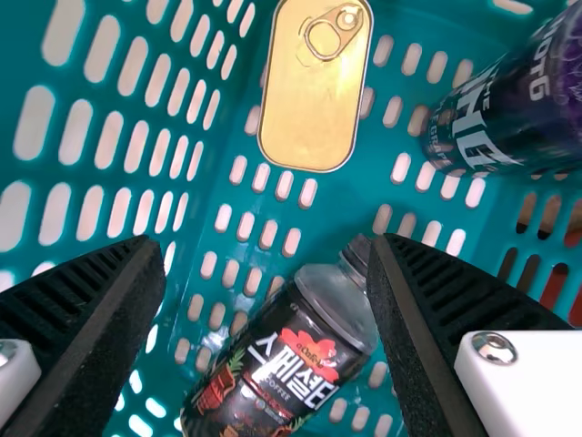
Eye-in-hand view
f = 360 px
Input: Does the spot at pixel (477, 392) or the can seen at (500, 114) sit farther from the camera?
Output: The can seen at (500, 114)
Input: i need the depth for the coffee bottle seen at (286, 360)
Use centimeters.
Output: 19.4 centimeters
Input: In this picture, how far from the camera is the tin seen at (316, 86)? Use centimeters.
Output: 20.0 centimeters
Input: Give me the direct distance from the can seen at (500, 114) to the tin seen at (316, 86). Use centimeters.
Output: 9.9 centimeters
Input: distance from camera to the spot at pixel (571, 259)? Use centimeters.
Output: 17.0 centimeters
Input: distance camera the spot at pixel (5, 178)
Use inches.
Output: 4.6 inches
